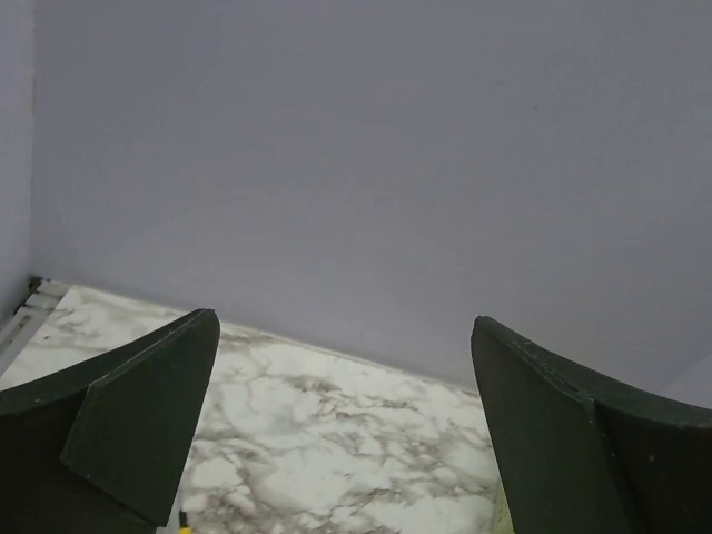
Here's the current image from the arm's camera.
Query: How far is the spot at (x=169, y=439) away from the spot at (x=531, y=371) (centimeters)?
Result: 9.2
Query: Please compute the straight-line distance between the spot at (x=444, y=213) and the spot at (x=625, y=94). Measure in centimeters.
Result: 26.8
Query: What's the camera depth reading for the spot at (x=169, y=439) (centimeters)?
Result: 11.3
Query: Quick one: depth of the spot at (x=444, y=213) (centimeters)?
Result: 63.2
Query: How far away from the viewer does the spot at (x=405, y=60) sit (centimeters)?
Result: 50.5
Query: Camera-wise, the spot at (x=72, y=118) or the spot at (x=686, y=276), which is closer?
Result: spot at (x=72, y=118)
Query: Find the real distance, not the image one, between the spot at (x=686, y=276) and the spot at (x=72, y=118). Measure in centimeters.
Result: 95.1
Query: Give me the range from the camera to the spot at (x=625, y=94). Measure in centimeters.
Result: 54.1
